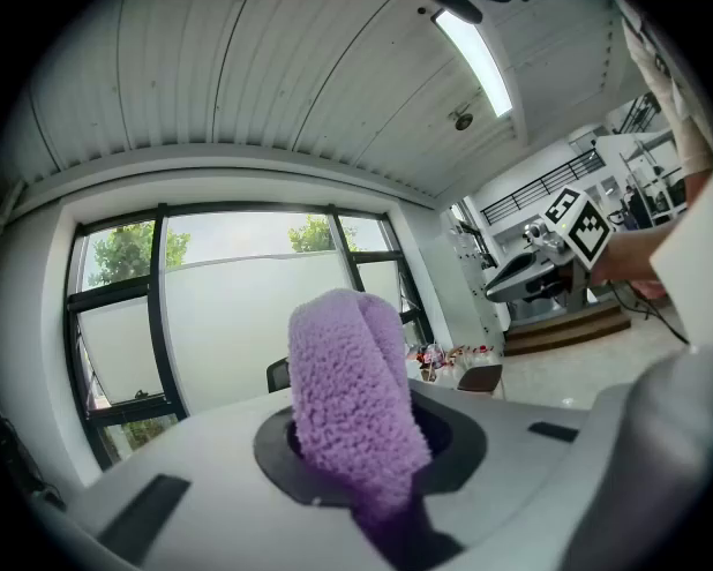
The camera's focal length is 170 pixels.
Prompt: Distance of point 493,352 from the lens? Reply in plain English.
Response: Its depth is about 1.5m.

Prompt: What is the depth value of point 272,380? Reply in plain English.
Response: 0.8m from the camera.

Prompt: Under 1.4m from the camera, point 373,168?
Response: No.

